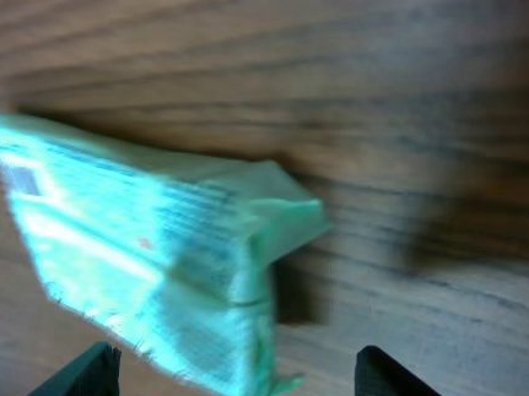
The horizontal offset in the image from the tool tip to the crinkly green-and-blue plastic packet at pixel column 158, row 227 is 2.2 cm to the left.
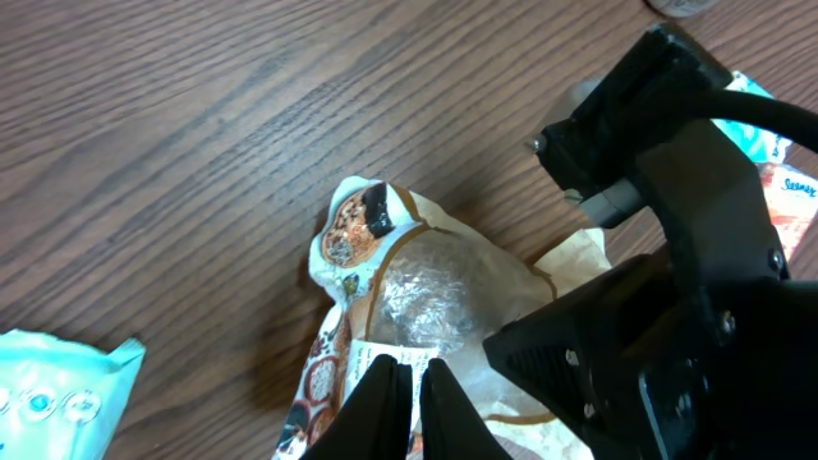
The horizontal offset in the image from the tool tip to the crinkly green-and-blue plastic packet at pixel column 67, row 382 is 14.1 cm to the left.
